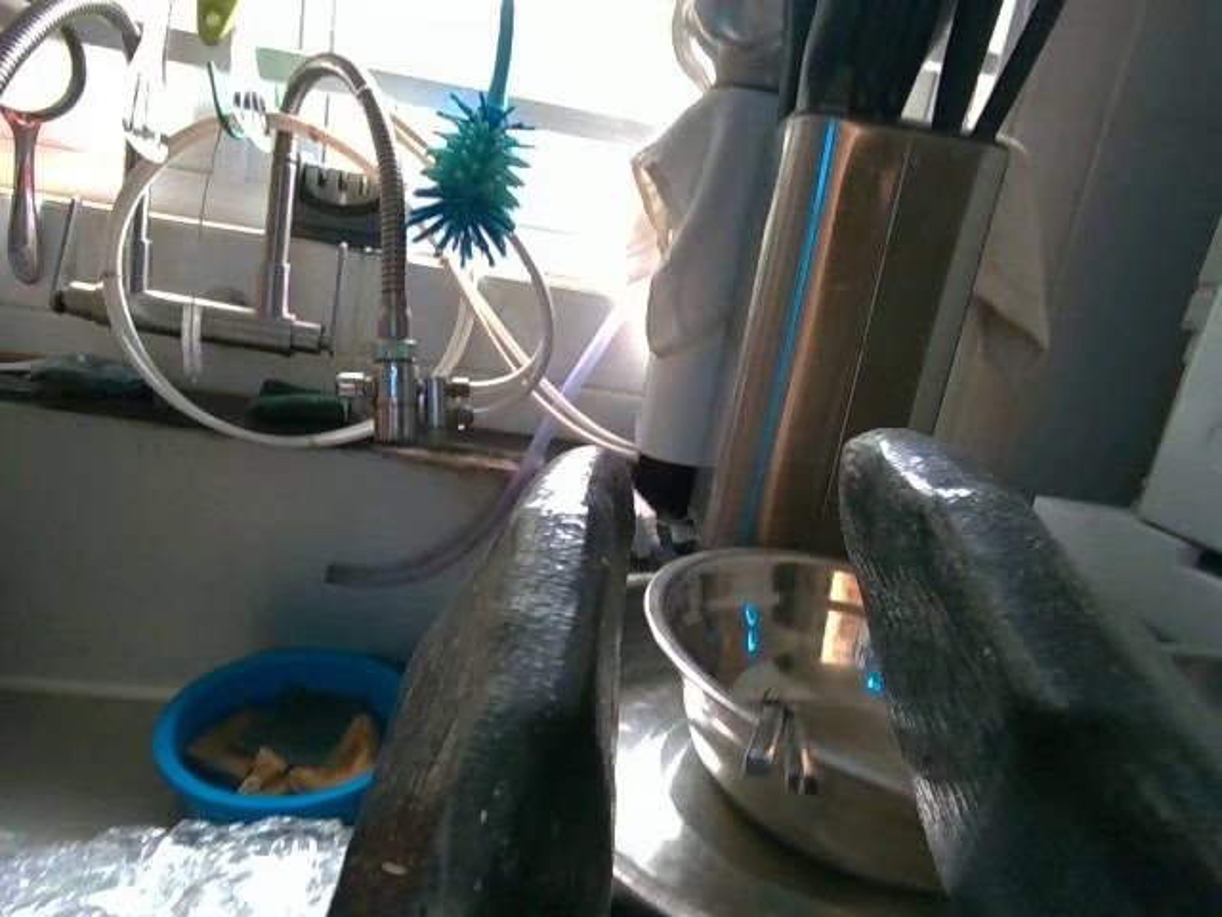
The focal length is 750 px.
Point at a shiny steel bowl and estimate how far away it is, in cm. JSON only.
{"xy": [760, 629], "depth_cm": 26.5}
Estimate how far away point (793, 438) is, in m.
0.365
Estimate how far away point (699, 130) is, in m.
0.436
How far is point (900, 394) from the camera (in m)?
0.358
